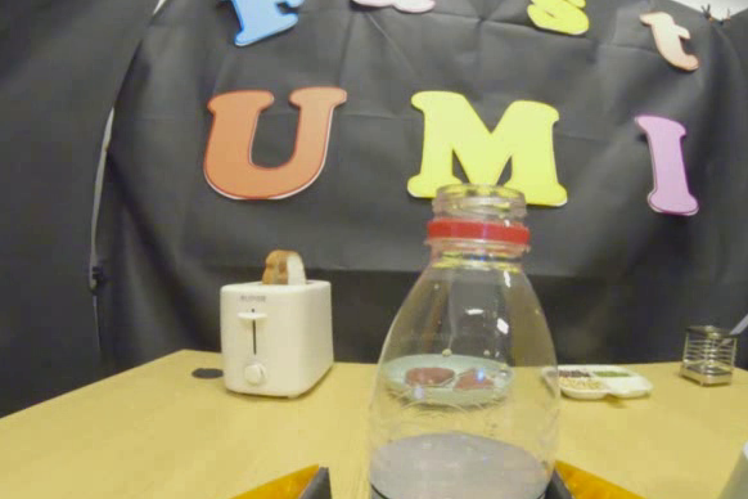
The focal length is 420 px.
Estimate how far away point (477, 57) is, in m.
0.83
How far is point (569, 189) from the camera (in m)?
0.85
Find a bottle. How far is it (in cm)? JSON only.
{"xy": [464, 396], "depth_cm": 11.1}
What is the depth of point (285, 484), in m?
0.13
